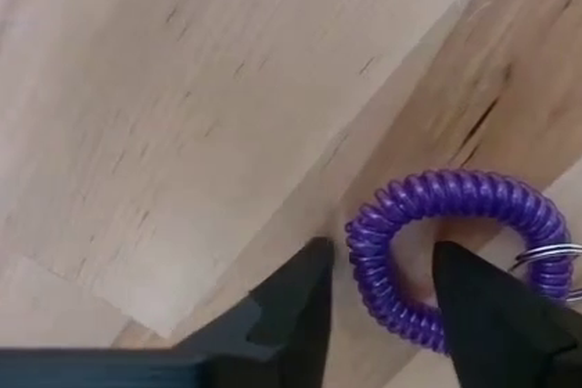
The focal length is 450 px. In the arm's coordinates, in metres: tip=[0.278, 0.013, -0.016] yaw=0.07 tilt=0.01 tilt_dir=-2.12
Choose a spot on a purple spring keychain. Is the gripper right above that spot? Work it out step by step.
Purple spring keychain: at (460, 190)
Where the gripper would land: (394, 263)
Gap right in the image ≈ 0.011 m
Gap up in the image ≈ 0.024 m
Image right, in the arm's axes = (cos(yaw), sin(yaw)) = (cos(0.07), sin(0.07)) = (0.998, 0.070)
Image up, in the arm's axes = (-sin(yaw), cos(yaw)) = (-0.070, 0.998)
Move = gap right * image right + gap up * image up = 0.011 * (0.998, 0.070) + 0.024 * (-0.070, 0.998) = (0.009, 0.025) m
Target = tip + move = (0.278, 0.013) + (0.009, 0.025) = (0.287, 0.038) m
Length of the move = sqrt(0.009^2 + 0.025^2) = 0.027 m
Lined up (within 0.02 m)? 0.027 >= 0.02, so no
